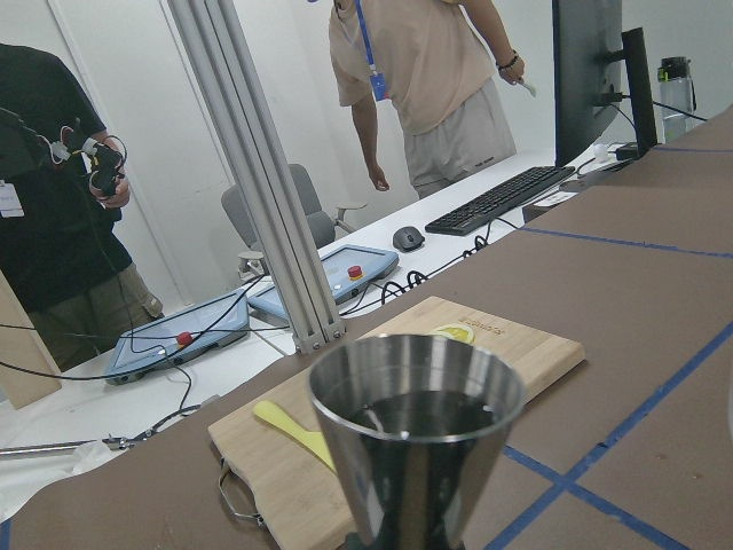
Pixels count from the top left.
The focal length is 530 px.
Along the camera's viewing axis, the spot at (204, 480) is 52.5 centimeters out.
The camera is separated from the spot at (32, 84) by 132.2 centimeters.
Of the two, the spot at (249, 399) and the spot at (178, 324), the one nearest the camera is the spot at (249, 399).
